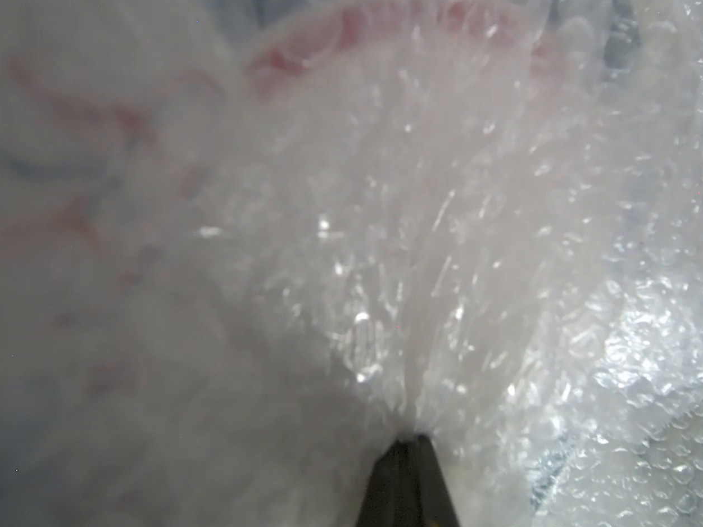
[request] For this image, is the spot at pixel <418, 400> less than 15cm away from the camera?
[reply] yes
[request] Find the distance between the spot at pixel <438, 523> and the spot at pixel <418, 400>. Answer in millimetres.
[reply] 28mm
